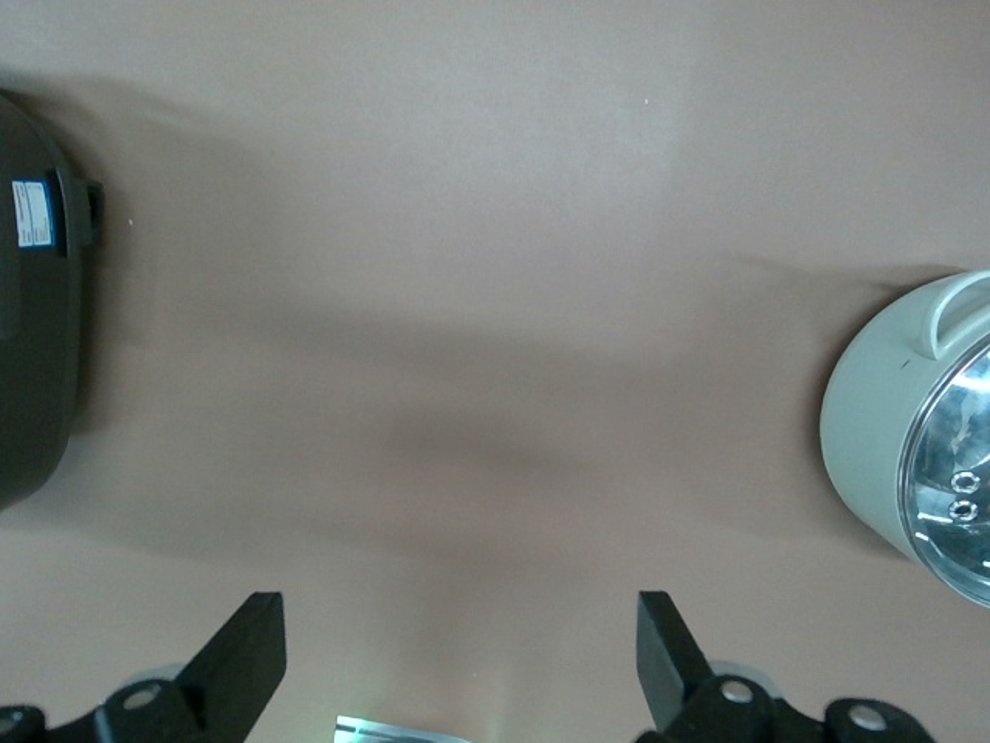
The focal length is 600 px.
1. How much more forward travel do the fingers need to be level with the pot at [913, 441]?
About 24.9 cm.
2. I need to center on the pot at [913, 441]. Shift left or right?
Should be right.
